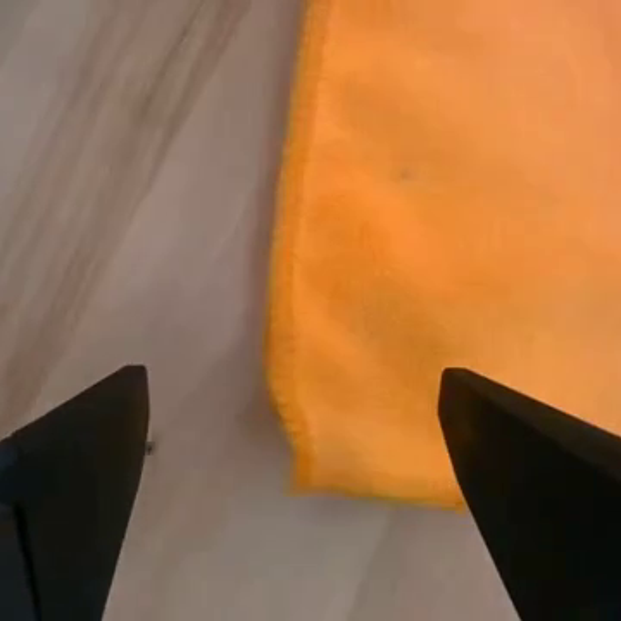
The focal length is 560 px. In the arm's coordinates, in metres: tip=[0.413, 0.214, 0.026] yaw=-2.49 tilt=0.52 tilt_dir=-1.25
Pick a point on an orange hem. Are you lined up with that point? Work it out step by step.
Orange hem: at (285, 345)
Where the gripper would land: (253, 403)
Gap right in the image ≈ 0.007 m
Gap up in the image ≈ 0.015 m
Image right, in the arm's axes = (cos(yaw), sin(yaw)) = (cos(-2.49), sin(-2.49)) = (-0.795, -0.606)
Image up, in the arm's axes = (-sin(yaw), cos(yaw)) = (0.606, -0.795)
Move = gap right · image right + gap up · image up = 0.007 · (-0.795, -0.606) + 0.015 · (0.606, -0.795) = (0.004, -0.016) m
Target = tip + move = (0.413, 0.214) + (0.004, -0.016) = (0.417, 0.198) m
Distance to move = √(0.004² + (-0.016)²) = 0.016 m
Lined up (within 0.02 m)? 0.016 < 0.02, so yes
